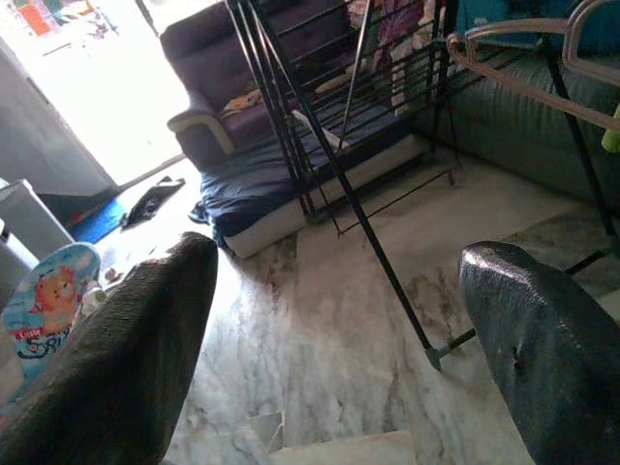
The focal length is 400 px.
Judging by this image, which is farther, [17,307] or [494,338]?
[17,307]

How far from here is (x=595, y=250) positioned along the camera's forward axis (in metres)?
1.013

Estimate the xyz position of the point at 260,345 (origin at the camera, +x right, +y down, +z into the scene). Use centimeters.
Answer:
(-16.1, 33.9, 117.7)

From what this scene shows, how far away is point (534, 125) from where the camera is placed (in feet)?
3.484

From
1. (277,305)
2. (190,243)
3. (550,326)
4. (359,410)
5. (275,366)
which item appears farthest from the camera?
(277,305)

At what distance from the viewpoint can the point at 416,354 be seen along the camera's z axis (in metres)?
0.976

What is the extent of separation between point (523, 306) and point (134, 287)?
71mm

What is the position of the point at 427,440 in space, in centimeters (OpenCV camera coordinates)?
(23.8, 43.6, 82.0)

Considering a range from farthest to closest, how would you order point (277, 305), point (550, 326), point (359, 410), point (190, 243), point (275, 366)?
1. point (277, 305)
2. point (275, 366)
3. point (359, 410)
4. point (190, 243)
5. point (550, 326)

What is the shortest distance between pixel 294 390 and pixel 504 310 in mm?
1019

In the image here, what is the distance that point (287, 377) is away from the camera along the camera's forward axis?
1.058 m

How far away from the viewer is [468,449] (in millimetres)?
780

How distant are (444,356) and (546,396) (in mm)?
961

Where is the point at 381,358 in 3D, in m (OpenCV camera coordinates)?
(0.171, 0.323, 1.000)

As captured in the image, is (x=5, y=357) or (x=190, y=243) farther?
(x=5, y=357)

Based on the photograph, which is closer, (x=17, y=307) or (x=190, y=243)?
(x=190, y=243)

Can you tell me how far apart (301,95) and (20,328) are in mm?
1188

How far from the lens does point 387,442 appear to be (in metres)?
0.844

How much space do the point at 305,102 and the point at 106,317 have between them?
2.497ft

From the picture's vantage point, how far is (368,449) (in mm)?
847

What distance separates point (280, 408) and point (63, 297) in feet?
2.775

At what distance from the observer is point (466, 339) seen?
917 mm

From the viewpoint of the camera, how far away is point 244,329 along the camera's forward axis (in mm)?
1247
